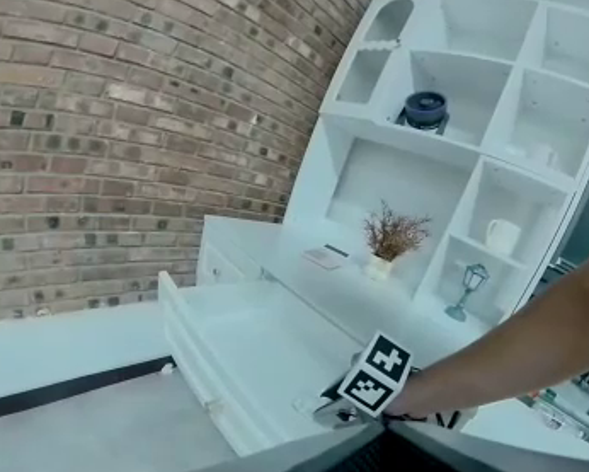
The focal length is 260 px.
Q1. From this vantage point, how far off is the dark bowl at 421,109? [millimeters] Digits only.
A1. 840

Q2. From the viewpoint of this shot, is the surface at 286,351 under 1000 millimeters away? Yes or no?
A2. Yes.

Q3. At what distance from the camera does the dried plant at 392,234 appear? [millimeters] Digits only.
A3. 784

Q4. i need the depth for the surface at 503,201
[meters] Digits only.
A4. 0.759

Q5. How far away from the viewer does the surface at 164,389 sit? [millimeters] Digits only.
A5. 1034

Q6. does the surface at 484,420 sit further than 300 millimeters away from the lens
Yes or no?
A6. Yes.

